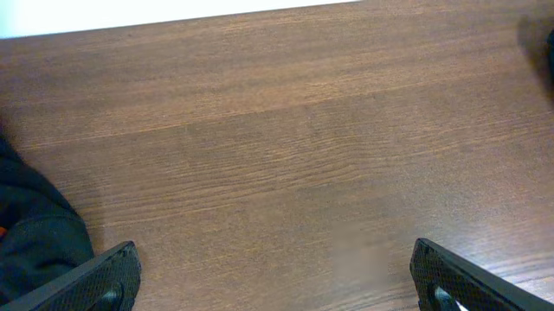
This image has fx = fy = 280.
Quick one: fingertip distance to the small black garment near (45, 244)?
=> Right now, the small black garment near (45, 244) is 28.1 cm from the gripper tips.
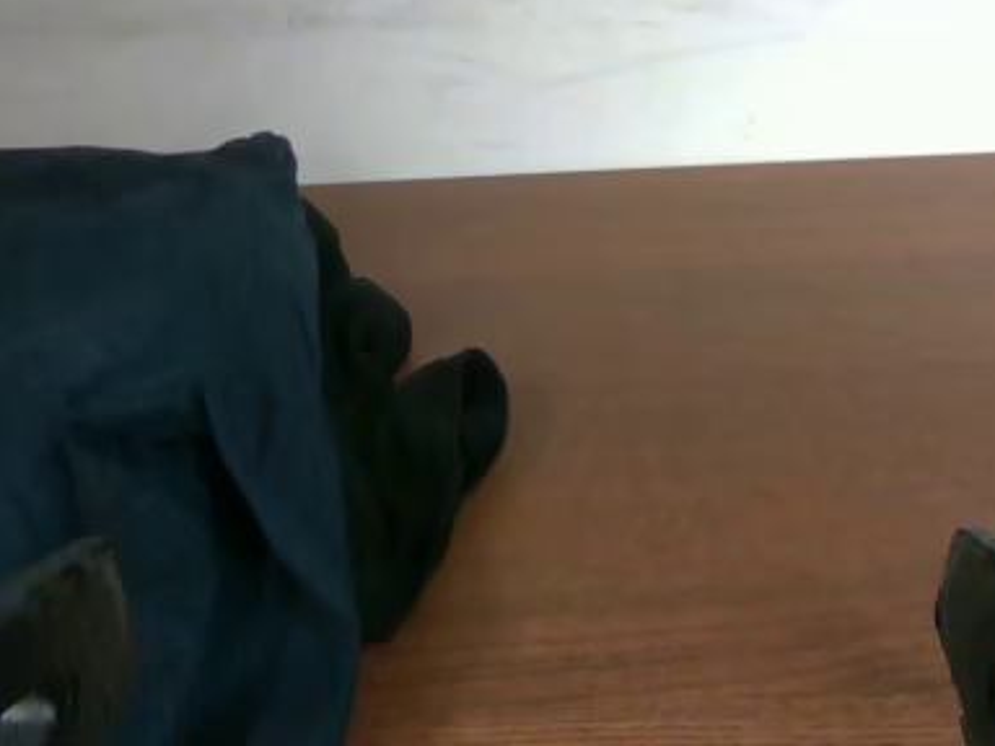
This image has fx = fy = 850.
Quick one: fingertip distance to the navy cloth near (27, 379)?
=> Right now, the navy cloth near (27, 379) is 28.2 cm from the gripper tips.
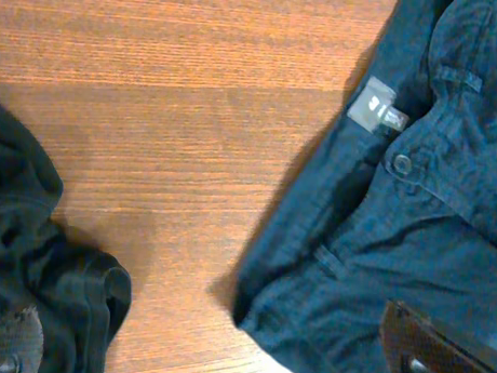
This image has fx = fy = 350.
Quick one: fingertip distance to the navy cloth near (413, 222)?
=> Right now, the navy cloth near (413, 222) is 29.2 cm from the gripper tips.
